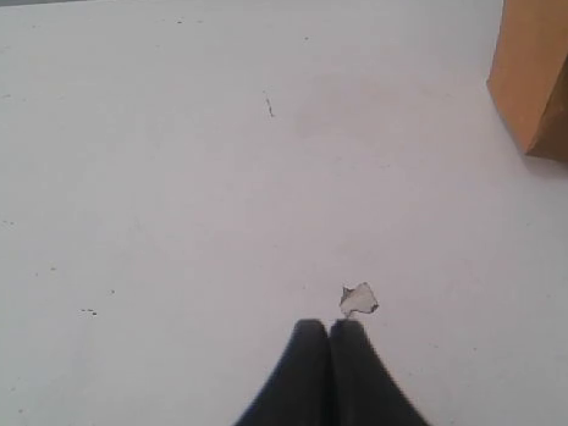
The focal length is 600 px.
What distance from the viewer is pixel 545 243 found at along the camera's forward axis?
1.018ft

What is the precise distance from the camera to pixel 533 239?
1.025 feet

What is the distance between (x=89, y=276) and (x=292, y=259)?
0.112 m

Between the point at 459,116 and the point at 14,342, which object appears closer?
the point at 14,342

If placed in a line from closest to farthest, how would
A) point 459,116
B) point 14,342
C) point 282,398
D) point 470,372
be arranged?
point 282,398
point 470,372
point 14,342
point 459,116

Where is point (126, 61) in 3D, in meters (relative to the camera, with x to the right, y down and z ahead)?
(-0.125, -0.121, 0.488)

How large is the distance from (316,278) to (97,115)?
22.3 cm

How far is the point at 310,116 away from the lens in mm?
414

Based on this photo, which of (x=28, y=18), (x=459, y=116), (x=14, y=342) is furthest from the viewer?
(x=28, y=18)

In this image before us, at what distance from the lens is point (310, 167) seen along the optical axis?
1.249 feet

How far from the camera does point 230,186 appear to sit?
378 millimetres

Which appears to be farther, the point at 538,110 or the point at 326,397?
the point at 538,110

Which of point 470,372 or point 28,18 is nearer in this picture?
point 470,372

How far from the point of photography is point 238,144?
1.327ft

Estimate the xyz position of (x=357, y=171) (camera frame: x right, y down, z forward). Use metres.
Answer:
(0.046, -0.026, 0.371)

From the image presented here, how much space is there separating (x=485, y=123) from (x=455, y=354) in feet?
0.587

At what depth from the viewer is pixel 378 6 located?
52.6cm

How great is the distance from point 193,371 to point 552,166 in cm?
23.5

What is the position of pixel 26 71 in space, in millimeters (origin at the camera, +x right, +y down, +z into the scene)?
(-205, -113, 495)

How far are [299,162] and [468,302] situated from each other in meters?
0.145

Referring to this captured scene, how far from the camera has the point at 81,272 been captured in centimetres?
34.4

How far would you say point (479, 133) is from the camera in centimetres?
38.2

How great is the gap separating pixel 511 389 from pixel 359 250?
0.105 m
